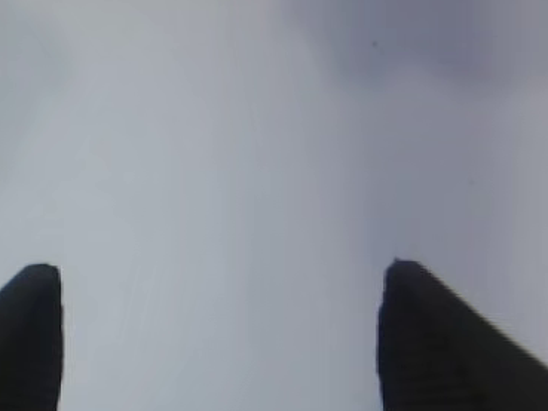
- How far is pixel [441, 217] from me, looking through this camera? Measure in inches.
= 12.2
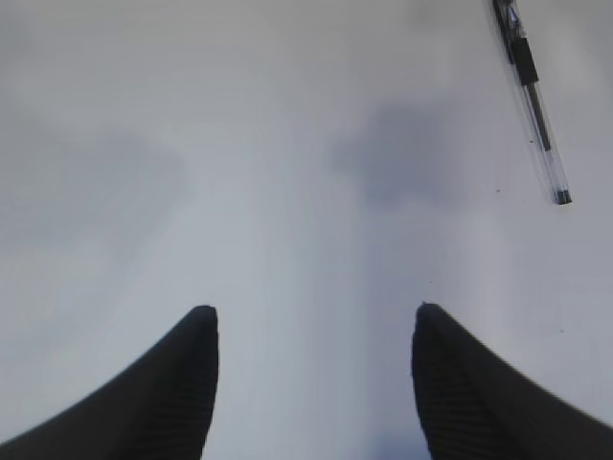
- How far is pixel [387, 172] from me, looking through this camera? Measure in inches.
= 12.2
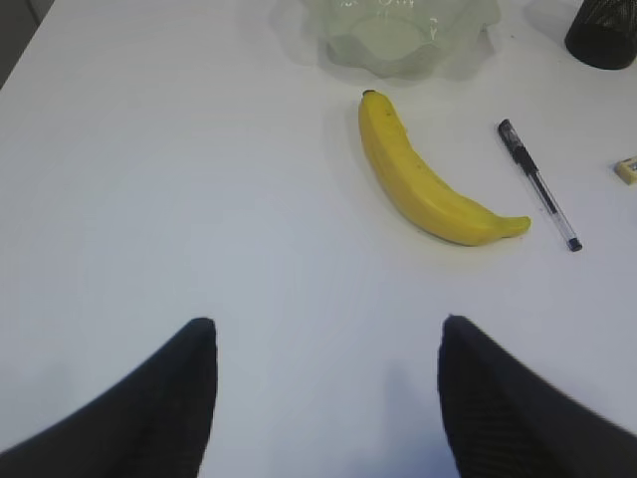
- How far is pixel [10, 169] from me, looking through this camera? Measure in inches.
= 16.7
